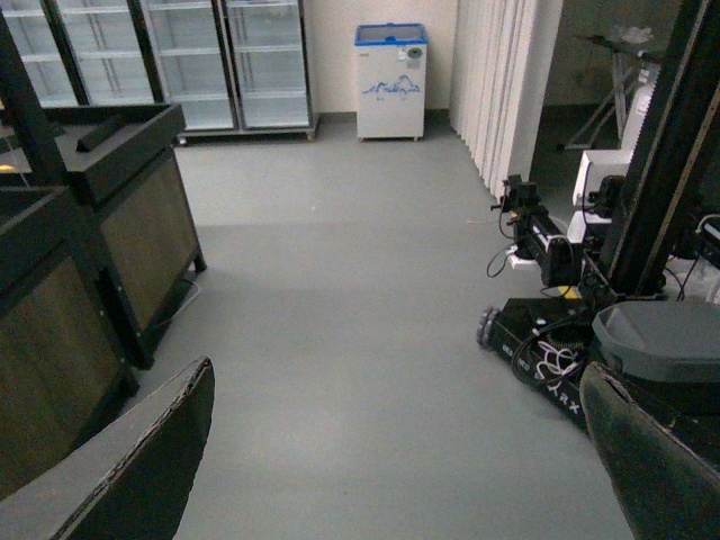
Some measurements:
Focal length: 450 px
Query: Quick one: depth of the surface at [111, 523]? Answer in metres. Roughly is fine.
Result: about 0.07 metres
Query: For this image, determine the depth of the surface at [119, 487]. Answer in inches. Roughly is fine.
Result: about 3 inches
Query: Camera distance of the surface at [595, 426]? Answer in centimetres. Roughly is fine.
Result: about 9 centimetres
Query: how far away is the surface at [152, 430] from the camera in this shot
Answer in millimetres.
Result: about 75 millimetres
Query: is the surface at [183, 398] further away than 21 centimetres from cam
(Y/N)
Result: N
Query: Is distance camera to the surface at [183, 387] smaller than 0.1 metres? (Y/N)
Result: Y
